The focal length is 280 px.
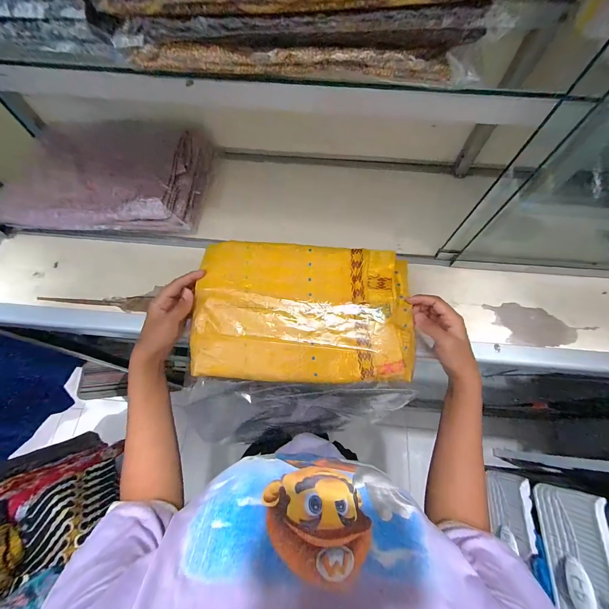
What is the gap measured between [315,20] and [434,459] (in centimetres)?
50.8

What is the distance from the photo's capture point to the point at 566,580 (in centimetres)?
67.4

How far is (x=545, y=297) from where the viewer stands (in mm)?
461

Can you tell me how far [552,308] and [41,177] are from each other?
0.887 m

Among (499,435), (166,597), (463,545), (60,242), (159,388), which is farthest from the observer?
(499,435)

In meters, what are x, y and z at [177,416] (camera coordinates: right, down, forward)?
(-0.186, 0.165, 0.416)

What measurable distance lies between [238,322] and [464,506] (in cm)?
36.9

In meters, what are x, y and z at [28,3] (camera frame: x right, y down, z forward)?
(-0.238, -0.259, 0.244)

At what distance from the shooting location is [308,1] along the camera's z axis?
0.752 ft

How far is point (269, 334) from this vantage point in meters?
0.382

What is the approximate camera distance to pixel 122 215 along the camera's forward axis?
457mm

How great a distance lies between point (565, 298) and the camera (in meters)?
0.460

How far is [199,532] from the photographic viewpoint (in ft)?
0.783

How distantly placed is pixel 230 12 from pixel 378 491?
46.0 cm

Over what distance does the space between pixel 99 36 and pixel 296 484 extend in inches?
18.46

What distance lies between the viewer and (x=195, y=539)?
0.233 m

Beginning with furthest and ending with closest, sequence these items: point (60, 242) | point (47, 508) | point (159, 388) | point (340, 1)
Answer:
point (47, 508) > point (60, 242) > point (159, 388) > point (340, 1)

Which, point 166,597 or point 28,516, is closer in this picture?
point 166,597

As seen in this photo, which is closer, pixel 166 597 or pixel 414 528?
pixel 166 597

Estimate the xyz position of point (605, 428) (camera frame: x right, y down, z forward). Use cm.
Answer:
(94.1, 38.8, 88.3)

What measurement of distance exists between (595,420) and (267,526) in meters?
1.195

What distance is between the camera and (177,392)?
410 millimetres

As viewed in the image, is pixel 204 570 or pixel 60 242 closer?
pixel 204 570
